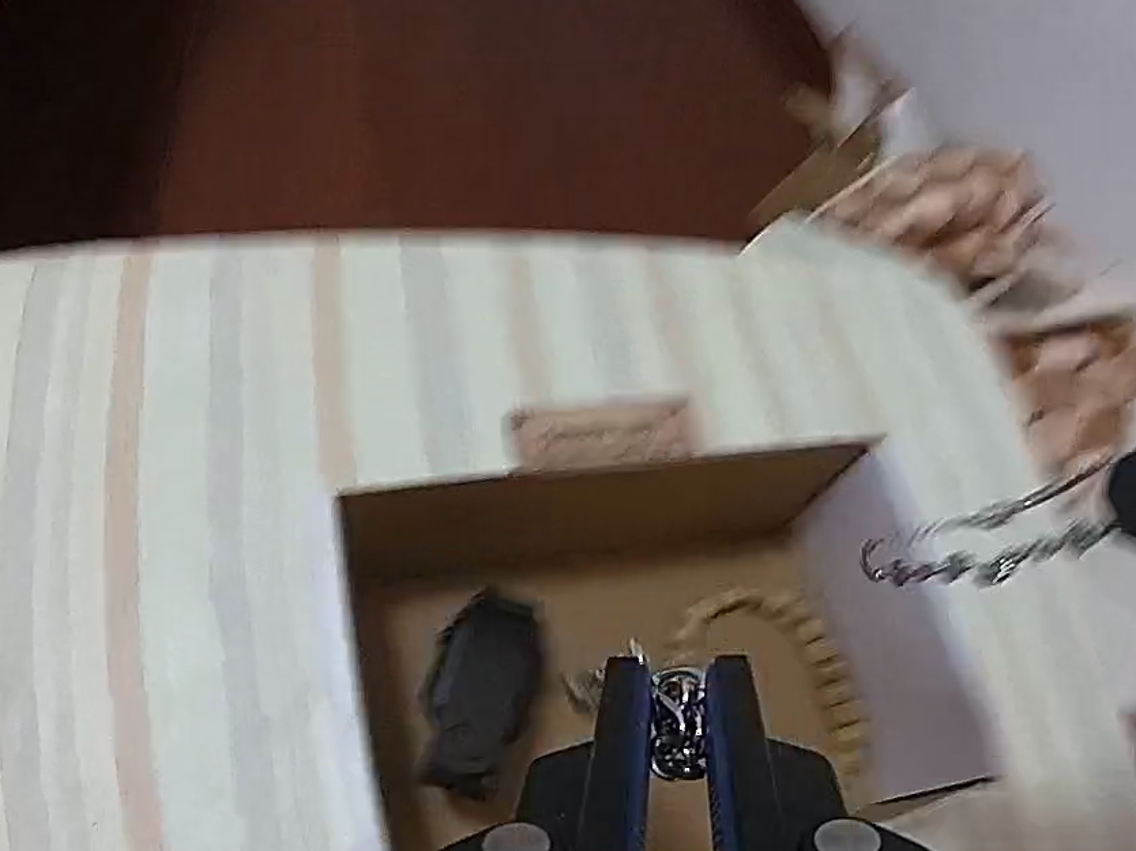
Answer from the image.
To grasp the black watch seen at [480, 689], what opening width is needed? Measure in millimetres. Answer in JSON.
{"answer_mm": 31}
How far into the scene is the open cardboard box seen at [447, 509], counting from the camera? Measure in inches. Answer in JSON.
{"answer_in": 9}
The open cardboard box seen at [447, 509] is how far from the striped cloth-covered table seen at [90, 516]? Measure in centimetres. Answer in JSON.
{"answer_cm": 14}
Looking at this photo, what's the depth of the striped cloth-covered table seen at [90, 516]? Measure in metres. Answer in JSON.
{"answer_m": 0.25}
